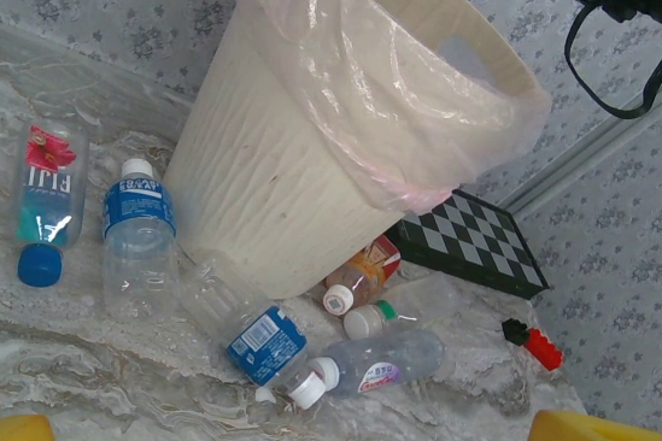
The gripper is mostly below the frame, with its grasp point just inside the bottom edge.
- Looking at the image, how far left or right of the fingertips is the blue-labelled bottle located at (52, 159)? Answer in mm. Answer in a sentence.
- I need to move sideways to line up with the blue-labelled bottle located at (52, 159), and the move is 203 millimetres left.
- Estimate the distance from the fingertips to the bin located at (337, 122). Answer in mm. Answer in a sentence.
- The distance from the fingertips to the bin is 270 millimetres.
- find the forward offset of the blue-labelled bottle located at (52, 159) from the fingertips along the approach axis
Answer in mm. Answer in a sentence.
- The approach depth from the fingertips to the blue-labelled bottle located at (52, 159) is about 332 millimetres.
